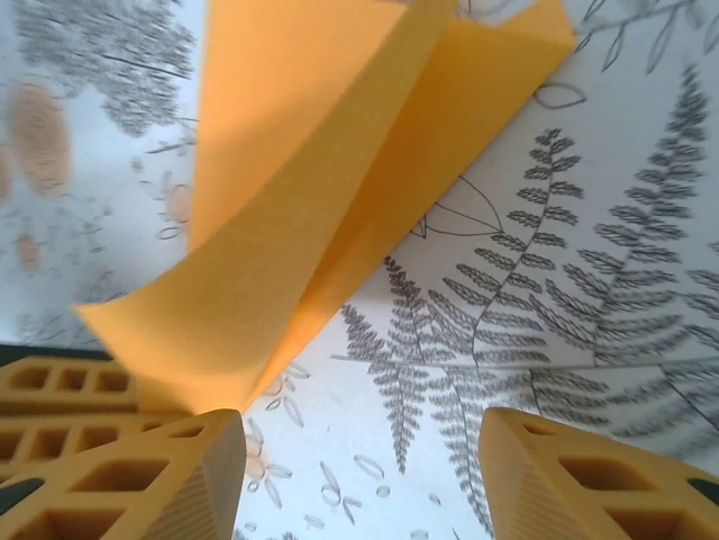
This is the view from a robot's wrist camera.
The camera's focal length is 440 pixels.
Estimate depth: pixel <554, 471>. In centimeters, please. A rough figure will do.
7

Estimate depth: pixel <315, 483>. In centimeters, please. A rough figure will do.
14

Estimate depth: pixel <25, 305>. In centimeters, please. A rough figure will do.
20

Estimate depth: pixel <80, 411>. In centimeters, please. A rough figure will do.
14

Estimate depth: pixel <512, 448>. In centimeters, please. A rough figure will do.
8

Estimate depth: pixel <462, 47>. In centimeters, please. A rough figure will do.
8

